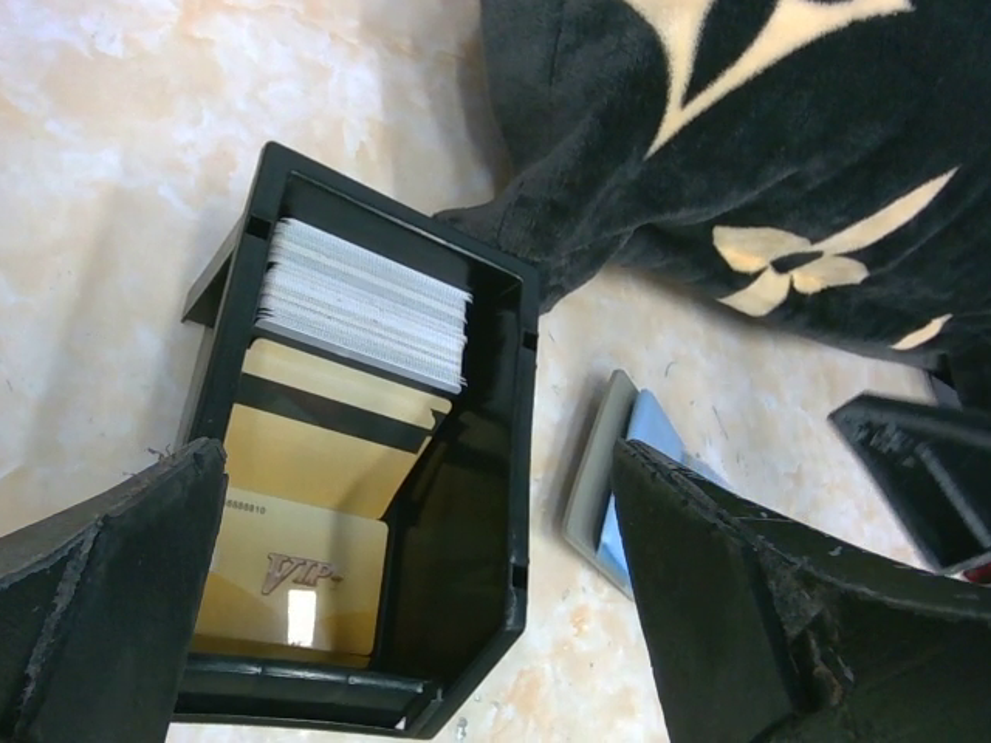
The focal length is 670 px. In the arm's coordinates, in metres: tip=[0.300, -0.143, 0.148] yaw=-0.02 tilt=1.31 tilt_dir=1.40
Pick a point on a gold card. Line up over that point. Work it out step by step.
Gold card: at (293, 581)
Going straight down, the gripper lands at: (236, 538)
Offset right in the picture ≈ 0.024 m
Offset up in the picture ≈ -0.015 m
Picture right, in the arm's axes = (cos(yaw), sin(yaw)) = (cos(-0.02), sin(-0.02)) = (1.000, -0.020)
Picture up, in the arm's axes = (-sin(yaw), cos(yaw)) = (0.020, 1.000)
Move = offset right × picture right + offset up × picture up = 0.024 × (1.000, -0.020) + (-0.015) × (0.020, 1.000) = (0.024, -0.015) m
Target = tip + move = (0.300, -0.143) + (0.024, -0.015) = (0.324, -0.158) m
Length of the move = √(0.024² + (-0.015)²) = 0.028 m
Lined up before moving (within 0.02 m)? 0.028 ≥ 0.02, so no
